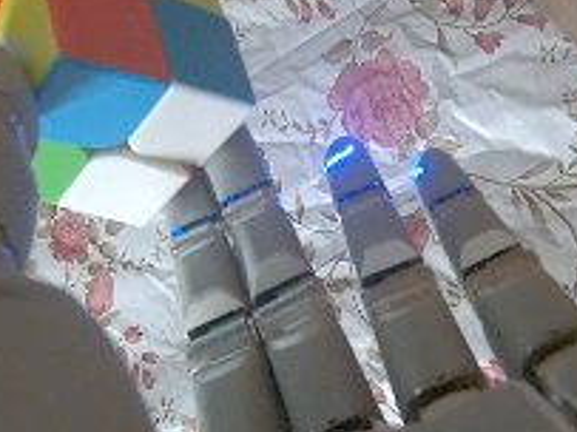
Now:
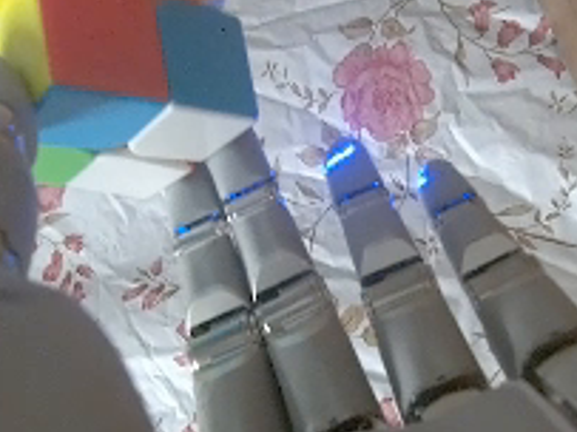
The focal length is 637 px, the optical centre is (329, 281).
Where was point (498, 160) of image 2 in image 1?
[508, 127]
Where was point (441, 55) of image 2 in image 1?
[425, 48]
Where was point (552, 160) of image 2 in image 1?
[560, 109]
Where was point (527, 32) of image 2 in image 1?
out of view
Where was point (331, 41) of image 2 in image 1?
[318, 71]
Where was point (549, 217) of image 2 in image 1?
[573, 164]
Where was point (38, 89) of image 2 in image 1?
moved
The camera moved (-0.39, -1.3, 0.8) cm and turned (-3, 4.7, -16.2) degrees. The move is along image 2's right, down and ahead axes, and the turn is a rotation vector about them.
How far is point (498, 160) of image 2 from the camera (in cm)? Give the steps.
In image 1: (508, 127)
Lens distortion: small, but non-square pixels can throw off triangulation
Depth ≈ 50.6 cm
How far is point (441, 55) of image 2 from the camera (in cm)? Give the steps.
In image 1: (425, 48)
Lens distortion: small, but non-square pixels can throw off triangulation
Depth ≈ 52.9 cm
